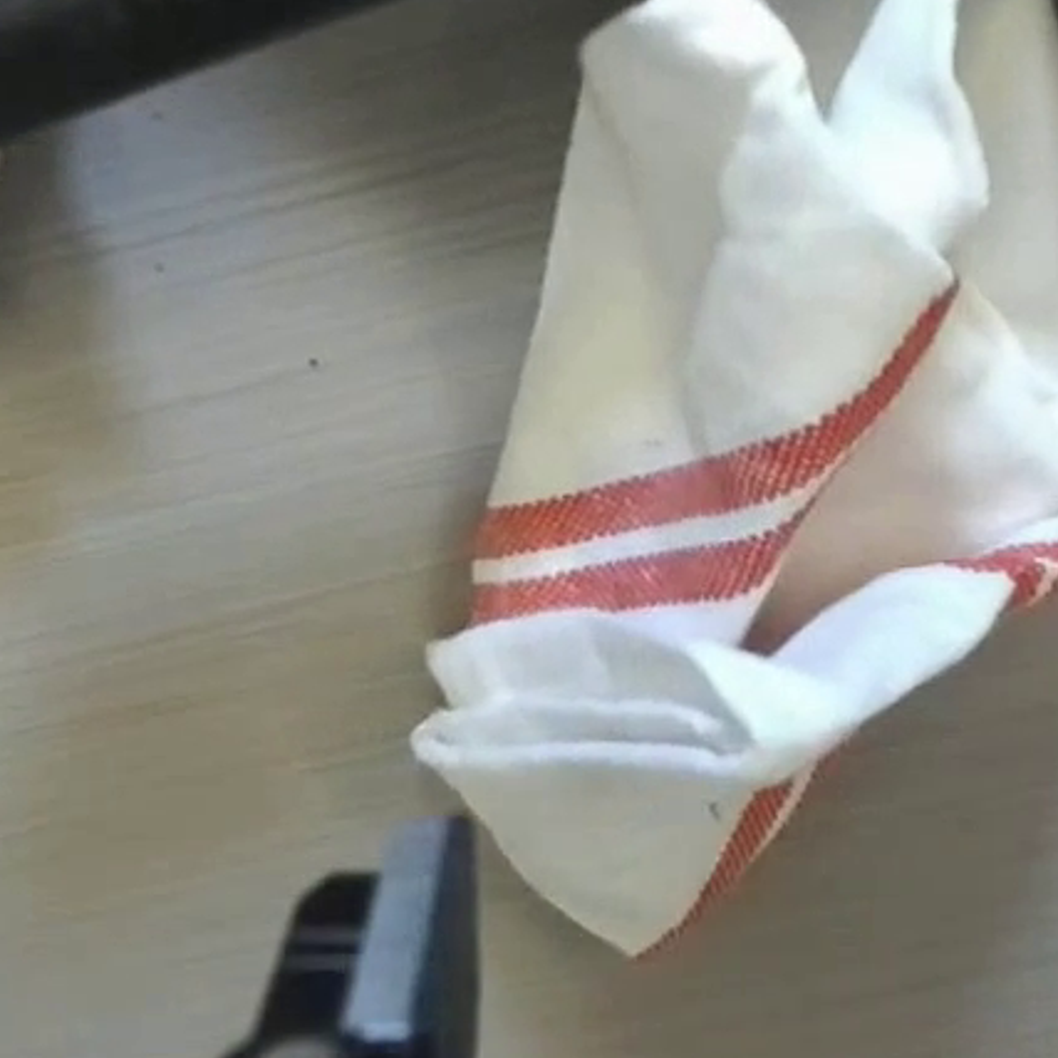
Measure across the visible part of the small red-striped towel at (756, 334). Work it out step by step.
Real size: about 10.5 cm
Edges: (570, 127), (1007, 613)
Size in the image = sqrt((1007 - 570)^2 + (613 - 127)^2) = 654 px
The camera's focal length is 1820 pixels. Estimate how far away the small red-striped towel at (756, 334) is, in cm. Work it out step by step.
Depth = focal length * real size / size in the image = 1820 * 10.5 / 654 = 29.2 cm
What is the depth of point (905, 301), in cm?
26.0
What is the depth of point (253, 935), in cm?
41.0
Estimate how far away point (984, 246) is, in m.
0.29
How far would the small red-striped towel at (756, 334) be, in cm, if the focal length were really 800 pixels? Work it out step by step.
Depth = focal length * real size / size in the image = 800 * 10.5 / 654 = 12.8 cm
